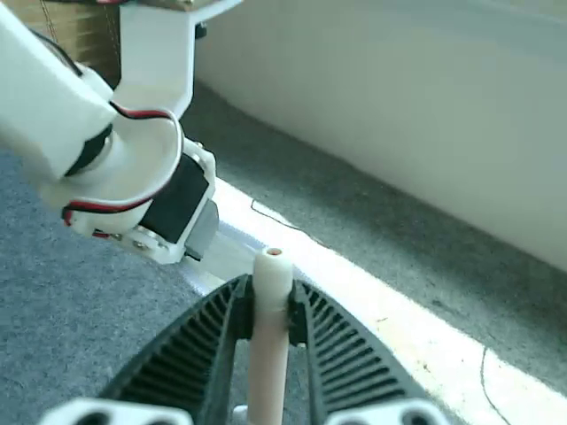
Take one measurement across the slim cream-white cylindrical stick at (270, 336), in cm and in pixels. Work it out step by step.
Actual size ≈ 1.1 cm
Opposite edges: (251, 335), (288, 337)
Size in the image = √((288 - 251)² + (337 - 335)²) = 37 px
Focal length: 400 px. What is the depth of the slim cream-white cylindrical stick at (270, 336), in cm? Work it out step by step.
Depth = focal length × actual size / size in the image = 400 × 1.1 / 37 = 11.9 cm
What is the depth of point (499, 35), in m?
0.370
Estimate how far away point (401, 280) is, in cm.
43.5
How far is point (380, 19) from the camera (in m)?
0.441
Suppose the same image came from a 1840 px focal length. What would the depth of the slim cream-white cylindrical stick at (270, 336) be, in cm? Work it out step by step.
Depth = focal length × actual size / size in the image = 1840 × 1.1 / 37 = 54.7 cm
